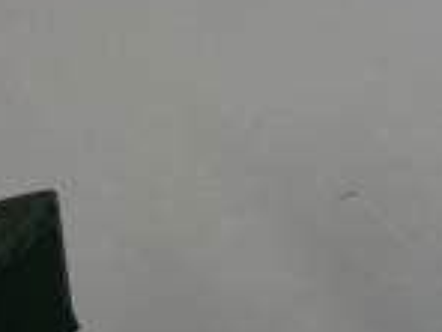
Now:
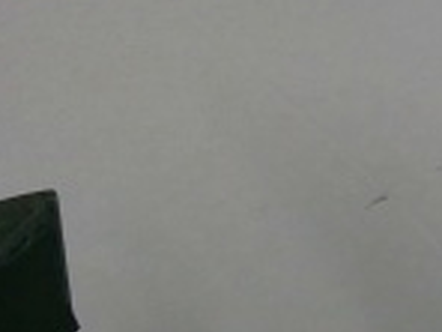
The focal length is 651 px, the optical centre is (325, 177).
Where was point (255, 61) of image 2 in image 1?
[231, 72]
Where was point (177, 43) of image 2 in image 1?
[158, 56]
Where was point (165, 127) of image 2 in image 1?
[147, 133]
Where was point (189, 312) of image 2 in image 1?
[171, 301]
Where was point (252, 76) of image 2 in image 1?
[228, 85]
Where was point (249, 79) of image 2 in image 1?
[225, 88]
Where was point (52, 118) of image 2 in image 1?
[40, 126]
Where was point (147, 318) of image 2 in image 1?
[132, 307]
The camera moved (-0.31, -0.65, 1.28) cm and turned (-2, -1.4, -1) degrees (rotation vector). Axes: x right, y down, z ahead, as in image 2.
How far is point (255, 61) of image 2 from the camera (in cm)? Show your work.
Same point in image 1: (231, 72)
Lens distortion: small
Corrected for the turn = (231, 72) rotated by (2, 1.4, 1) degrees = (249, 47)
Parallax in y = 47 − 61 = -14 px
Pixels from centre = 47 − 177 = -130 px
Depth = (focal length × move down − pixels from centre × move ahead) / parallax = (651 × (-0.65) − (-130) × 1.28) / (-14) = (-423.15 − (-166.4)) / (-14) = -256.75 / (-14) = 18.3 cm
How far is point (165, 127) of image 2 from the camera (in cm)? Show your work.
Same point in image 1: (147, 133)
Lens distortion: small
Corrected for the turn = (147, 133) rotated by (2, 1.4, 1) degrees = (164, 108)
Parallax in y = 108 − 127 = -19 px
Pixels from centre = 108 − 177 = -69 px
Depth = (focal length × move down − pixels from centre × move ahead) / parallax = (651 × (-0.65) − (-69) × 1.28) / (-19) = (-423.15 − (-88.32)) / (-19) = -334.83 / (-19) = 17.6 cm
